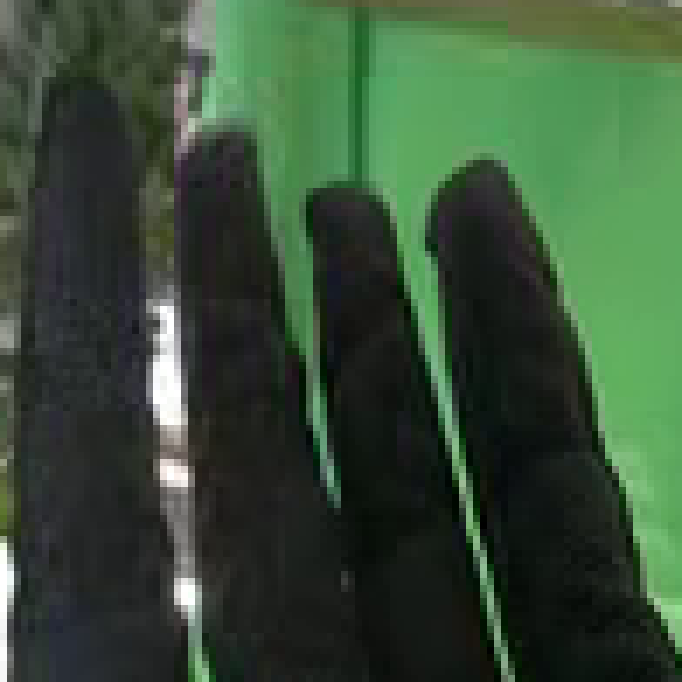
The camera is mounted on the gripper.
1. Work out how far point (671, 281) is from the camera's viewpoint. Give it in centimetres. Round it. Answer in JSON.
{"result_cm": 104}
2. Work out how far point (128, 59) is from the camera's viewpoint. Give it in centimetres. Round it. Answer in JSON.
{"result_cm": 274}
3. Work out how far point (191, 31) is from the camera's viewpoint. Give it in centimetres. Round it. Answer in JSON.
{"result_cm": 289}
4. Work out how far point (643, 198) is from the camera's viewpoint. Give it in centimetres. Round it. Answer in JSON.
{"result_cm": 105}
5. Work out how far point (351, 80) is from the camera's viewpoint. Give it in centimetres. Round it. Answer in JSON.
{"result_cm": 119}
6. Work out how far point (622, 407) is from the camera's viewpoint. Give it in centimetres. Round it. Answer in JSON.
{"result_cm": 108}
